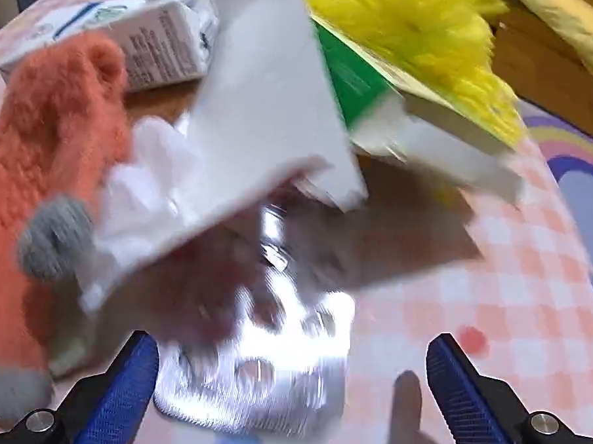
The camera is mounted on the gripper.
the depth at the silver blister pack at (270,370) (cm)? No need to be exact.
12 centimeters
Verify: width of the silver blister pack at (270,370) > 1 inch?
yep
